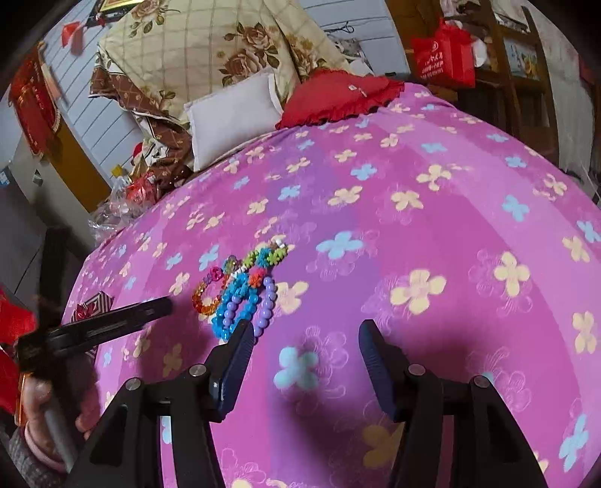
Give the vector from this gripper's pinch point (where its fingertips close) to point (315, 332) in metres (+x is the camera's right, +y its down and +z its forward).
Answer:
(0.009, 0.017, 0.050)

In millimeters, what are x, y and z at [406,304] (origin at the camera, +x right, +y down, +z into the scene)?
(80, 30, 164)

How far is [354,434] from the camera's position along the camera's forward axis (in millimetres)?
119

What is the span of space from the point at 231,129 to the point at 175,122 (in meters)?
0.31

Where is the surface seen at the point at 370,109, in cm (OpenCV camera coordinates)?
(16.6, -38.2, 45.3)

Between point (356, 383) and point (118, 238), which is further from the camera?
point (118, 238)

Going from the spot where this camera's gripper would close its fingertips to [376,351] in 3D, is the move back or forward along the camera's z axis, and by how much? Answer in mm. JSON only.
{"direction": "back", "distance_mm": 41}

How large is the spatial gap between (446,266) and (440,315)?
1.81 inches

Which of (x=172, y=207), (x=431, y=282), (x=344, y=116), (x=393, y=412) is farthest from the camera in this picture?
(x=172, y=207)

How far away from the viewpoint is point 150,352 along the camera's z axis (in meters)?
0.23

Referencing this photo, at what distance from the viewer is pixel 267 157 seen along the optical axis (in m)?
0.49

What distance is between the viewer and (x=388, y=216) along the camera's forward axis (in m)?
0.23

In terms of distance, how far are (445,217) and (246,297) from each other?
217mm

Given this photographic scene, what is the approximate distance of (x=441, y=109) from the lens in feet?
1.24

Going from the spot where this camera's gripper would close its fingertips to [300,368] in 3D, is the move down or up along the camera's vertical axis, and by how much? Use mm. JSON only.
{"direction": "down", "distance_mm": 42}

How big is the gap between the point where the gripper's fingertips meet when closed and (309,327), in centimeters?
5.7

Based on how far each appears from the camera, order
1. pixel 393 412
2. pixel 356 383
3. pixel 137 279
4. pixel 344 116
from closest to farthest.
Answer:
pixel 393 412 → pixel 356 383 → pixel 137 279 → pixel 344 116

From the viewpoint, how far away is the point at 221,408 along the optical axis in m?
0.07

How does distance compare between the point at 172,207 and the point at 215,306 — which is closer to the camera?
the point at 215,306

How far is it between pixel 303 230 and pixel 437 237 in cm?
14.8

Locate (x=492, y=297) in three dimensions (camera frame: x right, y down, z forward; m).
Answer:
(0.147, 0.025, 0.134)

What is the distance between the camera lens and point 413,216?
0.21 metres

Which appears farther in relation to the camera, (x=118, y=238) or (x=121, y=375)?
(x=118, y=238)

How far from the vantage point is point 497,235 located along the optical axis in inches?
6.30

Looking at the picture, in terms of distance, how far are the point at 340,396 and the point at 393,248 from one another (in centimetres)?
13.5

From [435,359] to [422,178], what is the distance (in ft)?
0.71

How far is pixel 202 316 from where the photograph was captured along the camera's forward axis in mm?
240
